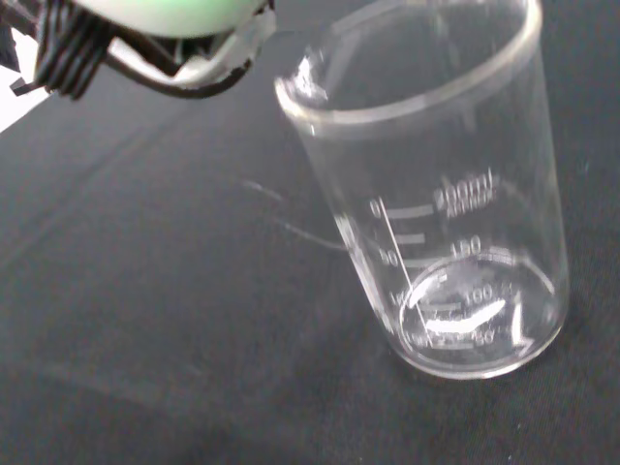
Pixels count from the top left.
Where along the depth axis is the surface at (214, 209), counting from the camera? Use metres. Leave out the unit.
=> 0.330
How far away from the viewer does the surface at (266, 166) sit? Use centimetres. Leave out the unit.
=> 34.7
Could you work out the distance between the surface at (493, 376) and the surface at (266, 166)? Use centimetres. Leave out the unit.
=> 19.9
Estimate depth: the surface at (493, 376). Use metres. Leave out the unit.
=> 0.187
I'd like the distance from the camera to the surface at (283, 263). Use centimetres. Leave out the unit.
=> 27.0
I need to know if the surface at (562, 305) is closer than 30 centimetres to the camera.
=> Yes.
